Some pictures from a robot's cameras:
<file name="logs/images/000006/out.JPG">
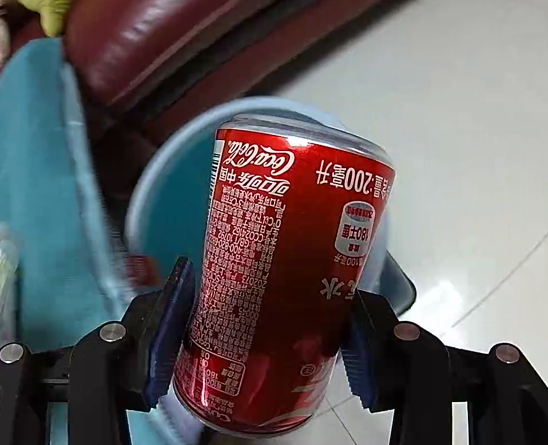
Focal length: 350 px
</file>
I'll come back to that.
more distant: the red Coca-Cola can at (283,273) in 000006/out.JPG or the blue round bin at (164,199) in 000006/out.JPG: blue round bin
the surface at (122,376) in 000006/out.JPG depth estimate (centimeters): 6.8
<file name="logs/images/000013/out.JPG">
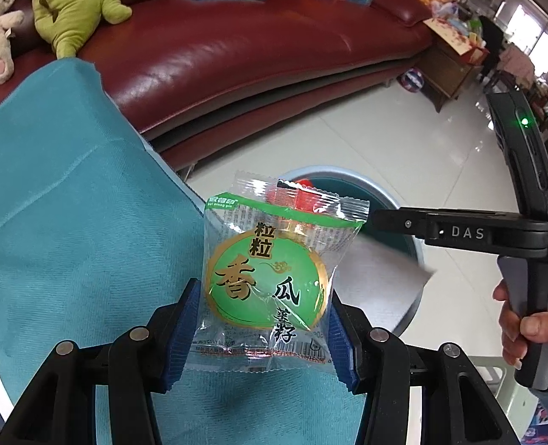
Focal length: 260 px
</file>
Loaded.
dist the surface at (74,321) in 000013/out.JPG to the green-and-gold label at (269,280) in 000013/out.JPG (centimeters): 15.3
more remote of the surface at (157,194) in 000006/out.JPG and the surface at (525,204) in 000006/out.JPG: surface at (525,204) in 000006/out.JPG
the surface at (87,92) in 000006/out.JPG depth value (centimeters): 50.8
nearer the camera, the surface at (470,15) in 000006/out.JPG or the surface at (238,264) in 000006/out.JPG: surface at (238,264) in 000006/out.JPG
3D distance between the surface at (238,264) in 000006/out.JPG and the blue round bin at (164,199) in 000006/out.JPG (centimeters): 27.0
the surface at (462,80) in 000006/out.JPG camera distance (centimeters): 68.8
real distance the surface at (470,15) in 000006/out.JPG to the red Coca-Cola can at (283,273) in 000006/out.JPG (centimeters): 99.8
